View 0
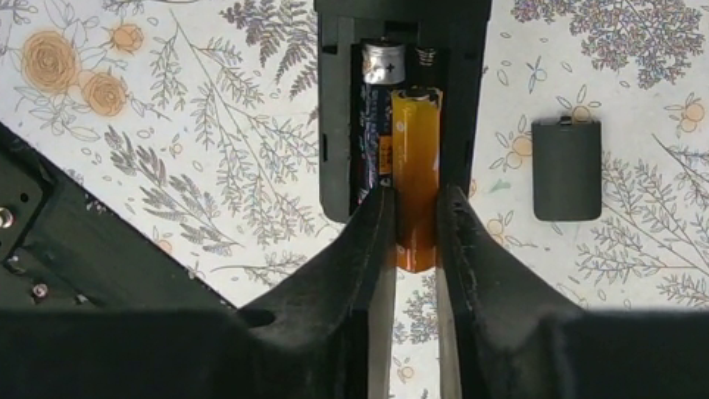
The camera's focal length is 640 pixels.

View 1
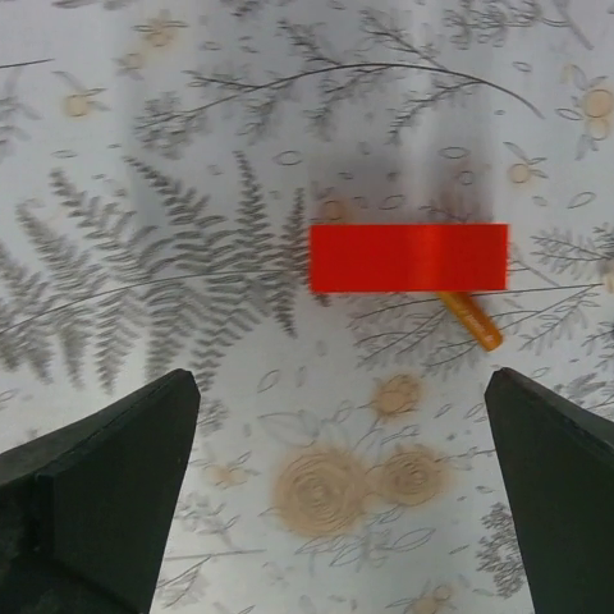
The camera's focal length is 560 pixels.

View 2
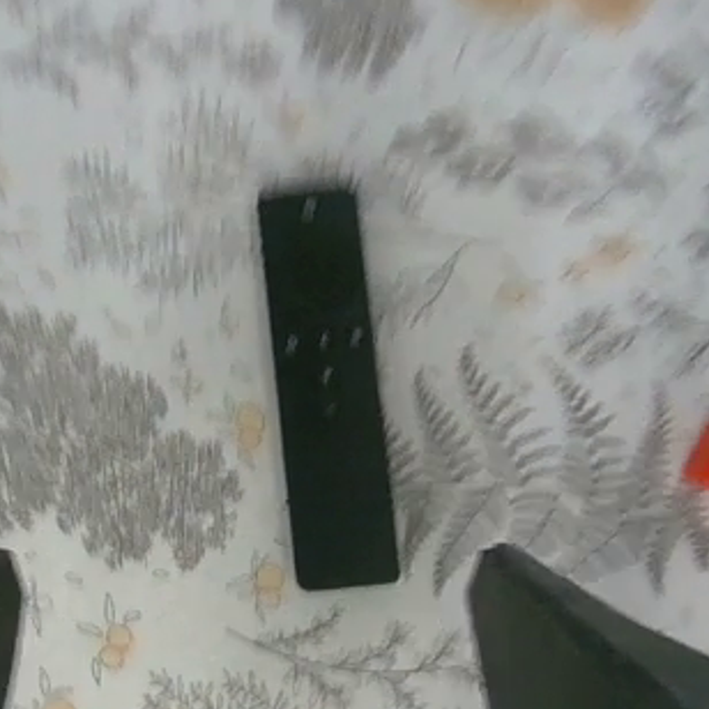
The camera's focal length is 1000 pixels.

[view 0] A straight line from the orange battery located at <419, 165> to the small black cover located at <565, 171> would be 237 mm long.
